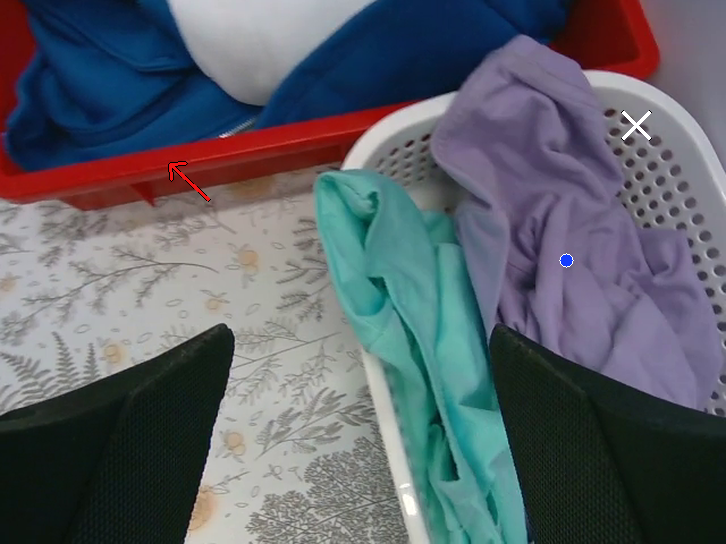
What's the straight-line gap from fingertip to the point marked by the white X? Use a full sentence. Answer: The point marked by the white X sits 25.6 cm from the gripper's fingertips.
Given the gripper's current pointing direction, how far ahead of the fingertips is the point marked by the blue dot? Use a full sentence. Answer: To be level with the point marked by the blue dot, the gripper must still advance 10.6 cm.
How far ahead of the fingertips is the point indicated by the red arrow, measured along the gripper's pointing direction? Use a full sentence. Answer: Counting only the direction the gripper points, the point indicated by the red arrow is ahead of the jaw tips by 13.7 cm.
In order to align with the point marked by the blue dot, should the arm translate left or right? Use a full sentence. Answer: Relative to my fingers, the point marked by the blue dot is on my right.
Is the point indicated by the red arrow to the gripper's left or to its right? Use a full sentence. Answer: Measured against the claw, the point indicated by the red arrow lies left.
